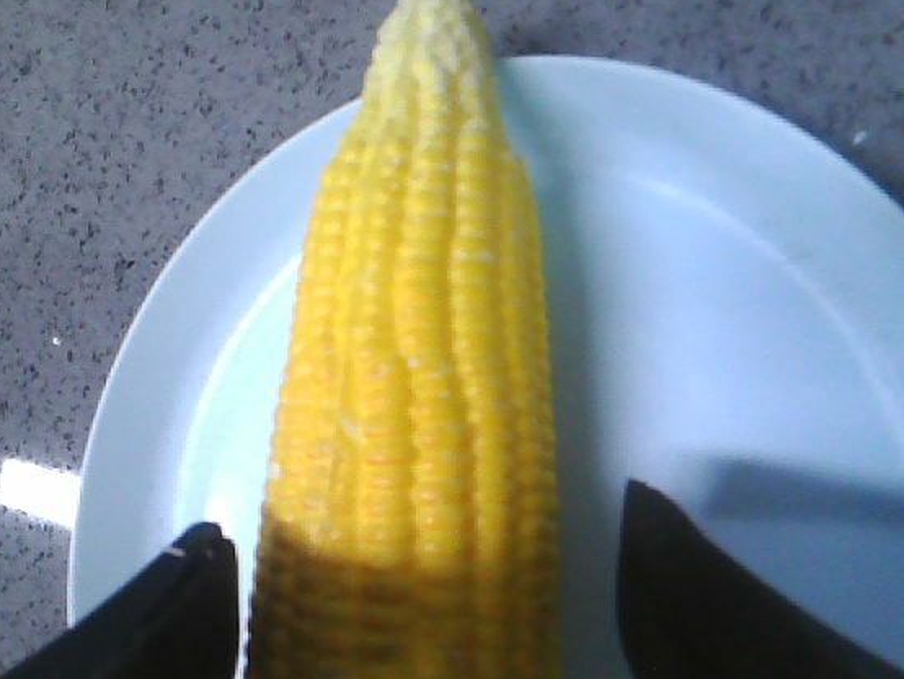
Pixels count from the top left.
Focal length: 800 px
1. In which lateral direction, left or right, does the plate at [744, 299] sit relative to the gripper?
right
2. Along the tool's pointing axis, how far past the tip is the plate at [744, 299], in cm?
3.3 centimeters
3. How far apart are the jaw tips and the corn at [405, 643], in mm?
12 millimeters
